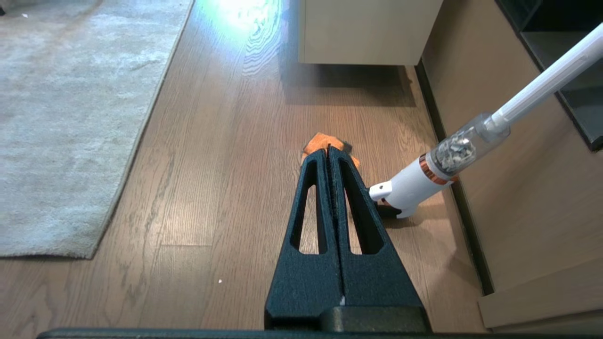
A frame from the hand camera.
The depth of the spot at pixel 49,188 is 81.5 centimetres.
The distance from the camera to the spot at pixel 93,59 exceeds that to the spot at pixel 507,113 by 60.9 centimetres.
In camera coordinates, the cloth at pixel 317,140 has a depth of 91.0 centimetres.
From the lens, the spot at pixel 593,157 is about 44.3 centimetres away.
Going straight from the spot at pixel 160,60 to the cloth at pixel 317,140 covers 68.7 centimetres.
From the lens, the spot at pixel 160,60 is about 112.2 centimetres away.
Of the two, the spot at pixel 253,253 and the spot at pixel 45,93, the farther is the spot at pixel 45,93.
